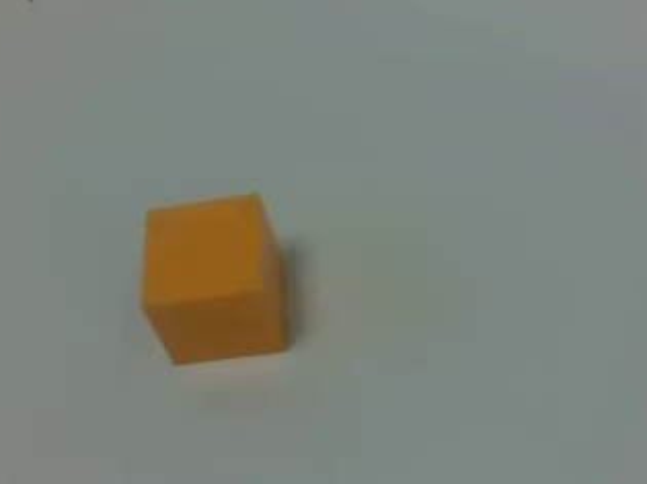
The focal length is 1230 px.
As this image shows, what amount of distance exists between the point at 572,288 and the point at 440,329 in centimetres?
4.7

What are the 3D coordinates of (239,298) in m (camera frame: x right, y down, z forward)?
(-0.027, 0.018, 0.400)

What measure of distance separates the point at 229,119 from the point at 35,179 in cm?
8.2

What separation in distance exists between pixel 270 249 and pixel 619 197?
0.416ft

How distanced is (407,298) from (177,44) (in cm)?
17.1

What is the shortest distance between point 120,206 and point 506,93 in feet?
0.515

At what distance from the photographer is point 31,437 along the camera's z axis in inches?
16.72

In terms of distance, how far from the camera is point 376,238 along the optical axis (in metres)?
0.452

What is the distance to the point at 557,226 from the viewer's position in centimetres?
44.2

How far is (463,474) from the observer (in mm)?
391

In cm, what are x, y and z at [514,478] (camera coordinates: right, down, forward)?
(5.9, 7.4, 38.8)

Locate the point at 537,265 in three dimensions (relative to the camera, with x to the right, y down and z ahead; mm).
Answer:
(75, 8, 434)

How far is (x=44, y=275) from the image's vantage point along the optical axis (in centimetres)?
46.7

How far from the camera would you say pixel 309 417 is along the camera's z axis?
16.23 inches

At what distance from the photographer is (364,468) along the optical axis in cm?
39.8

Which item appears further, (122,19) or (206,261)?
(122,19)

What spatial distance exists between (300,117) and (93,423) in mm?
150

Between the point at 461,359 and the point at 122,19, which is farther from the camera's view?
the point at 122,19

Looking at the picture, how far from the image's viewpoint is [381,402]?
1.351 feet

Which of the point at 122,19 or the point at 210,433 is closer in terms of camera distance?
the point at 210,433

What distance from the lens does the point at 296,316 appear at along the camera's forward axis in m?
0.438
